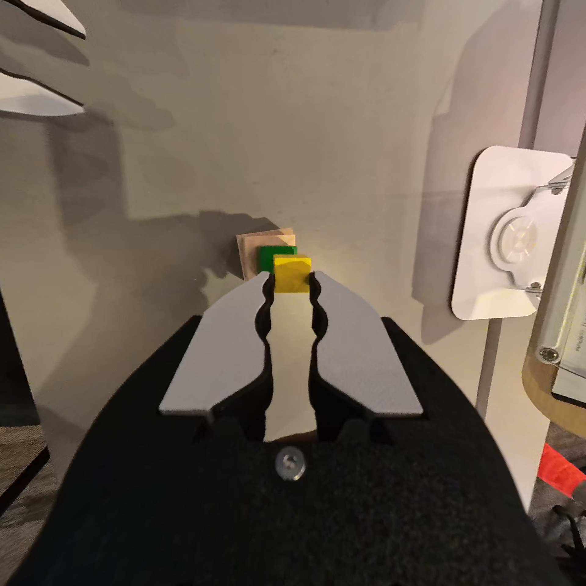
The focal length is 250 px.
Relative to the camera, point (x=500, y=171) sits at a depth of 12 in.
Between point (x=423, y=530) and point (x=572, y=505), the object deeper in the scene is point (x=572, y=505).
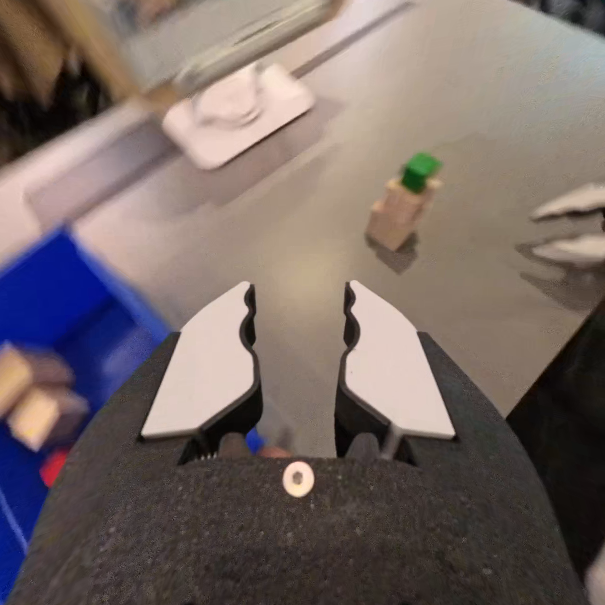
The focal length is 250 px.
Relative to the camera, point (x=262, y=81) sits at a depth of 18 in.
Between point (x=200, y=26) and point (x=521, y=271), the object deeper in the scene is point (x=521, y=271).
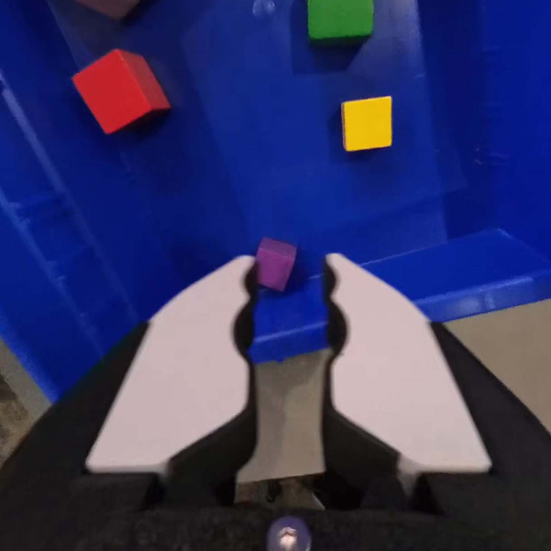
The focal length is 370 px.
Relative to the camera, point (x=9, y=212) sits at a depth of 5 in.
